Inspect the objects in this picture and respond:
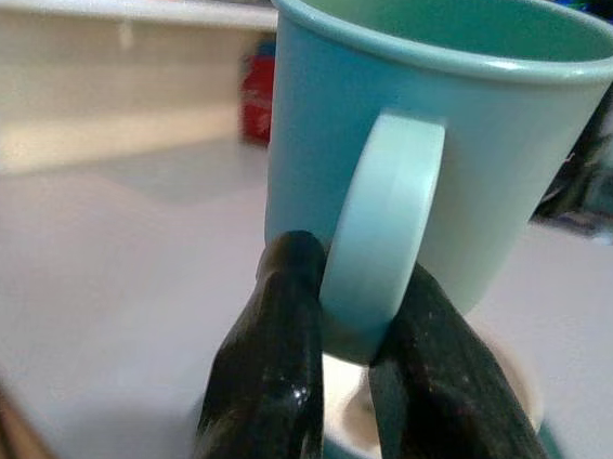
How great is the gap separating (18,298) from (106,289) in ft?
0.247

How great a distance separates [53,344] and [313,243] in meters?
0.352

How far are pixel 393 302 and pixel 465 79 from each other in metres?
0.042

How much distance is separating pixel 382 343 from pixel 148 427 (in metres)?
0.274

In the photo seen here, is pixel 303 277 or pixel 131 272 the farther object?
pixel 131 272

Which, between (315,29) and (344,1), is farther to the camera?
(344,1)

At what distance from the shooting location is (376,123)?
78 millimetres

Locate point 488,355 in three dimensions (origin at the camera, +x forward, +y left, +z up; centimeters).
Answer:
(6.2, -2.6, -1.8)

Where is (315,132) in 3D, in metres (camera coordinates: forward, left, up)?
(0.100, -0.002, 0.022)

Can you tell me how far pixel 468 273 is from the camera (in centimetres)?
12.1

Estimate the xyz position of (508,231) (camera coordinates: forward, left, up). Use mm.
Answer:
(114, -53, 0)

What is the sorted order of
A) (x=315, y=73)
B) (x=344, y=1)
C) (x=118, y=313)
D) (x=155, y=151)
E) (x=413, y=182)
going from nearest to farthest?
(x=413, y=182) → (x=315, y=73) → (x=344, y=1) → (x=118, y=313) → (x=155, y=151)

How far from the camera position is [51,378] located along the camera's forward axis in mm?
323

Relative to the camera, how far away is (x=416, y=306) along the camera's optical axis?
0.066m

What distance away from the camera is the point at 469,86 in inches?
3.05

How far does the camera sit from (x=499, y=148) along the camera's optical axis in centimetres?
8.8

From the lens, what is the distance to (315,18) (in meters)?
0.083

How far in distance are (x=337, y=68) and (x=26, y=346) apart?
371mm

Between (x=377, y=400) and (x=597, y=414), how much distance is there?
360mm

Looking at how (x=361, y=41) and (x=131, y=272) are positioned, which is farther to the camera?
(x=131, y=272)

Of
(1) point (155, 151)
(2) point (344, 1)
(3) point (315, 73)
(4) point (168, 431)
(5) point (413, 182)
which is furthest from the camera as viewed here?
(1) point (155, 151)

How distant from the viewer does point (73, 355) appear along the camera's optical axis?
0.345 metres

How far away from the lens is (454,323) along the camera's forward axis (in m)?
0.064
